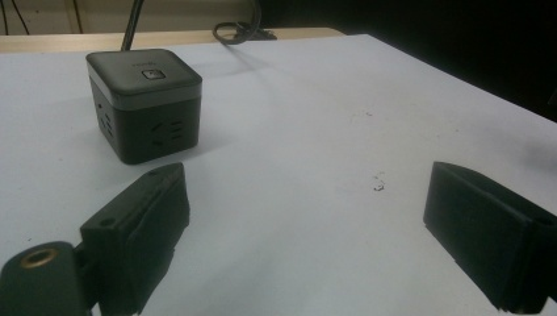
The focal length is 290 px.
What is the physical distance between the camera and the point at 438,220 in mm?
89

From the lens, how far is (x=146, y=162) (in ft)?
0.662

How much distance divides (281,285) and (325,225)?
0.181ft

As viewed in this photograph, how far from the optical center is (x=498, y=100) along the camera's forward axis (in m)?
0.506

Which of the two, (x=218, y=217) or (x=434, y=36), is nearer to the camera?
(x=218, y=217)

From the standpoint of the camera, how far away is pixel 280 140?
261 millimetres

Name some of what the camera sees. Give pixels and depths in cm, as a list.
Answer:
- cube-shaped power block (143, 104): 17.5 cm

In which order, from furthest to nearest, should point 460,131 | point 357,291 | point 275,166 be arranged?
point 460,131 → point 275,166 → point 357,291

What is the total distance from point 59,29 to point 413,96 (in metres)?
1.383

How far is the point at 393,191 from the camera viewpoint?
0.242 m

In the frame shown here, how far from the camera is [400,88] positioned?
43.3 cm

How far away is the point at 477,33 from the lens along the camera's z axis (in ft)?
2.171

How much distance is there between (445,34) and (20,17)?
4.715 ft

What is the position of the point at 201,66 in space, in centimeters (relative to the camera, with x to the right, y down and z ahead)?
(-8.9, -10.8, 33.6)

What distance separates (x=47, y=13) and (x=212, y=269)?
141.4cm

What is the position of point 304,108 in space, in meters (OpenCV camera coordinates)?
(0.030, -0.054, 0.316)

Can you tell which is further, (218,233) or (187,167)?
(187,167)

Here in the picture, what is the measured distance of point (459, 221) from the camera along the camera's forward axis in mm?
81
